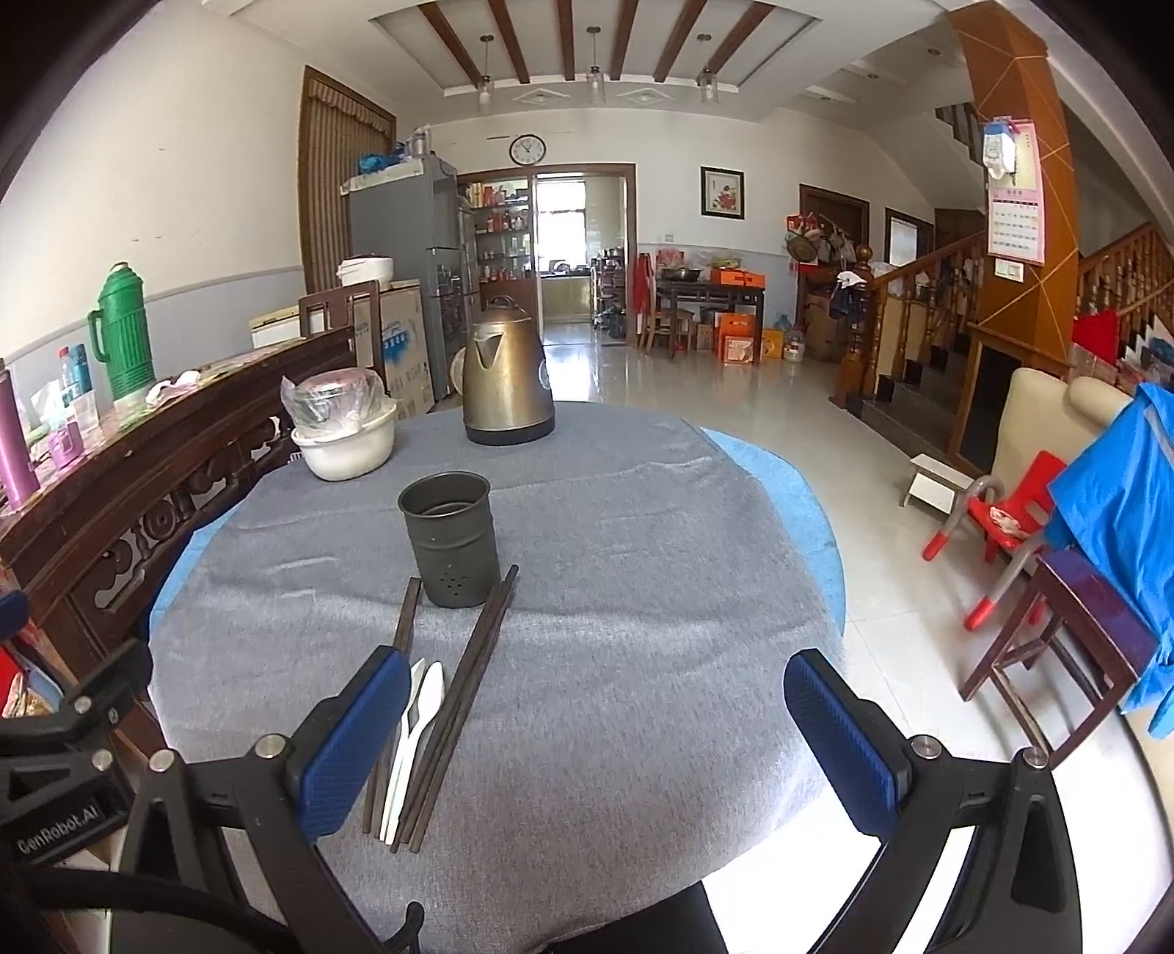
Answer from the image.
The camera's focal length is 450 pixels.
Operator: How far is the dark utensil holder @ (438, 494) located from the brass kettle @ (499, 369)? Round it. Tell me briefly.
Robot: It comes to 30 cm.
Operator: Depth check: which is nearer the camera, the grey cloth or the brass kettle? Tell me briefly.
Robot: Should be the grey cloth.
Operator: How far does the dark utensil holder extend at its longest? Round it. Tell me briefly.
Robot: I'd put the dark utensil holder at 11 cm.
